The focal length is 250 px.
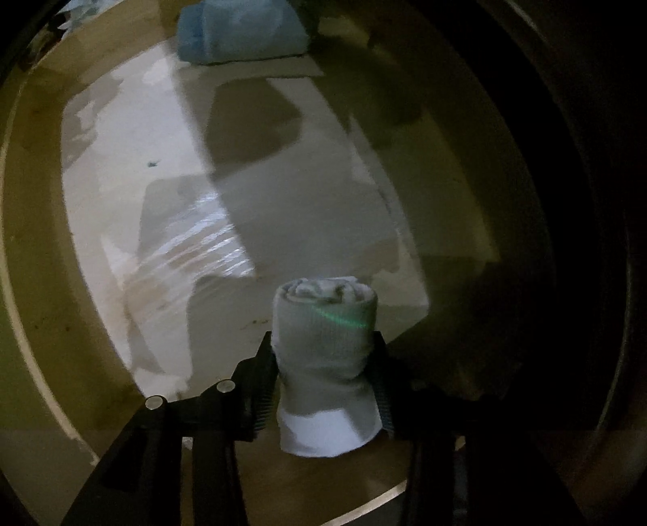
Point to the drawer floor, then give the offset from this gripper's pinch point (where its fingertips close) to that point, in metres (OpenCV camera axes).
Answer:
[121, 182], offset (-0.138, -0.099, -0.010)

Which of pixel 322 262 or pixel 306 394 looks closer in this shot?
pixel 306 394

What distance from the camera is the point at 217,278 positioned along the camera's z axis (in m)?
0.139

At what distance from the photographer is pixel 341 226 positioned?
0.515ft

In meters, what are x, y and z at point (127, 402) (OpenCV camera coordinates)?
(-0.141, 0.093, 0.121)

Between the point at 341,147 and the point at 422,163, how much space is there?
0.067 m

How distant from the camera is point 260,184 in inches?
5.66

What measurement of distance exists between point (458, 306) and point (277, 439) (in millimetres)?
175

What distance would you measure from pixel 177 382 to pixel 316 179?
16.2cm

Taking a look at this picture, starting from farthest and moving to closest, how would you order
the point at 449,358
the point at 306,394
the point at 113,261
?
the point at 449,358, the point at 113,261, the point at 306,394

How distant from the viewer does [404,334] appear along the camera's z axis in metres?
0.170

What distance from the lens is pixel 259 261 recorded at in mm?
145

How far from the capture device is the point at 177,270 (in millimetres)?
133

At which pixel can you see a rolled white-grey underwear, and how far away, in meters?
[323,323], 0.087 meters

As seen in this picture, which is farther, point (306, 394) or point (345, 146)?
point (345, 146)

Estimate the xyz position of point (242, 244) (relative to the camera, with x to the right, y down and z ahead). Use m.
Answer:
(-0.048, -0.018, 0.142)

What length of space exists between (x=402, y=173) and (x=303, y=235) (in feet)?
0.288

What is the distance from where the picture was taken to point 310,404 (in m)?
0.093

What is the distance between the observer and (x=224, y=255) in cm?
14.0
